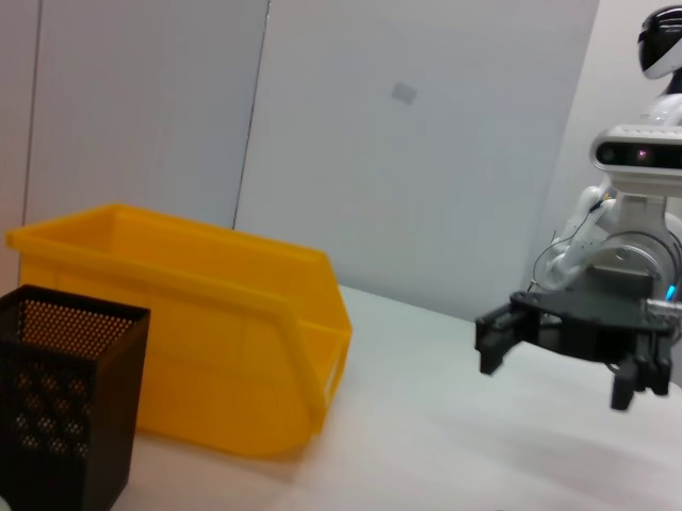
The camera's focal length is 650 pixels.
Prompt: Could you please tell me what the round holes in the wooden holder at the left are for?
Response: Sorry, the holder looks like mesh metal, not wood.

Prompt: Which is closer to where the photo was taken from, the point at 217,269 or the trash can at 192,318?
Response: the trash can at 192,318

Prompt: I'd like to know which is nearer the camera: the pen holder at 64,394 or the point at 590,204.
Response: the pen holder at 64,394

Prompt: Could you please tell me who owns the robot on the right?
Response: Sorry, the photo can't show that.

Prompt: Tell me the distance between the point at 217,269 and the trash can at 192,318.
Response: around 12.5 cm

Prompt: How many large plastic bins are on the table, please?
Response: There is one large plastic bin on the table.

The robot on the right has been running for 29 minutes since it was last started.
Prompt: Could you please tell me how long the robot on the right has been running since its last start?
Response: It has been running for 29 minutes since it was last started.

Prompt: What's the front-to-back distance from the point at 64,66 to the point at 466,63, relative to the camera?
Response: around 29.0 cm

